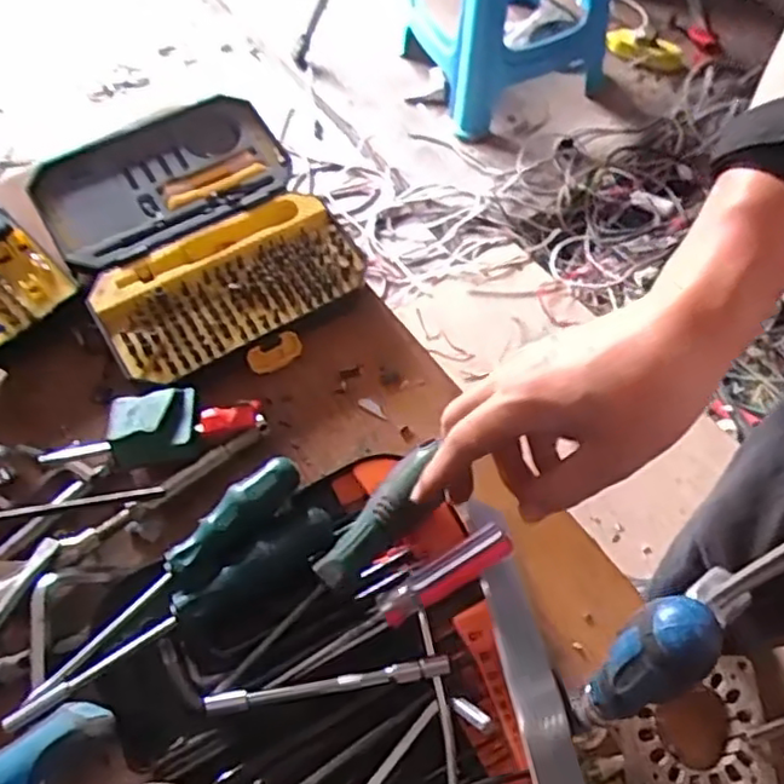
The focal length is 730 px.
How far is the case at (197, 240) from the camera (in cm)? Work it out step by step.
Opposite edges: (96, 324), (325, 206)
Physical size parallel to the image plane ≈ 19.0 cm
Size in the image = √((325 - 96)² + (324 - 206)²) = 258 px
Distance from the camera = focal length · physical size / size in the image = 730 · 19.0 / 258 = 53.8 cm
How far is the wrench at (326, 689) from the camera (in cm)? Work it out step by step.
Opposite edges: (204, 708), (449, 665)
Physical size parallel to the image plane ≈ 13.2 cm
Size in the image = √((449 - 204)² + (708 - 665)²) = 249 px
Distance from the camera = focal length · physical size / size in the image = 730 · 13.2 / 249 = 38.7 cm
